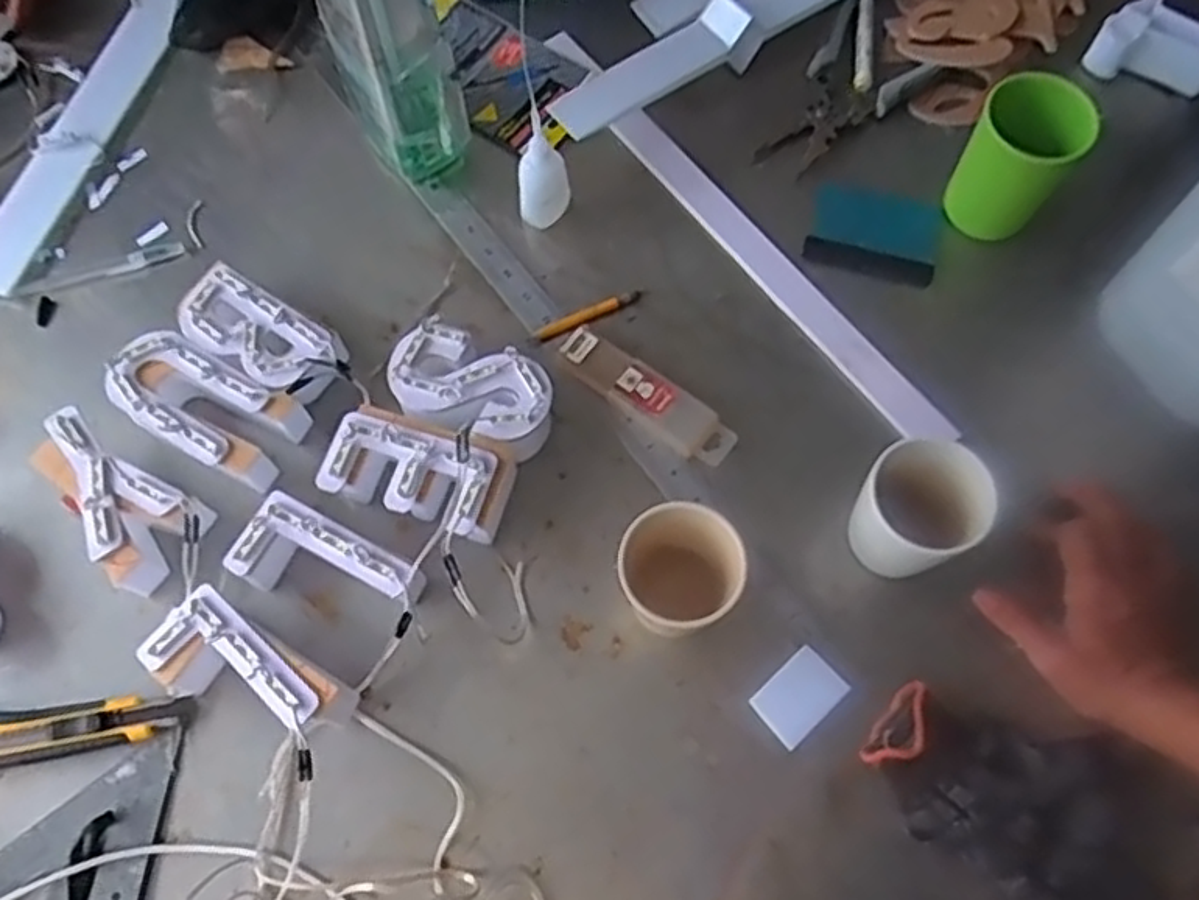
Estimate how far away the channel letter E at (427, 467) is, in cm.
61.1
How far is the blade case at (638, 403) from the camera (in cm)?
64.9
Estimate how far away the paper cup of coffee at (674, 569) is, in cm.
56.5
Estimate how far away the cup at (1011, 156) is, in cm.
66.7
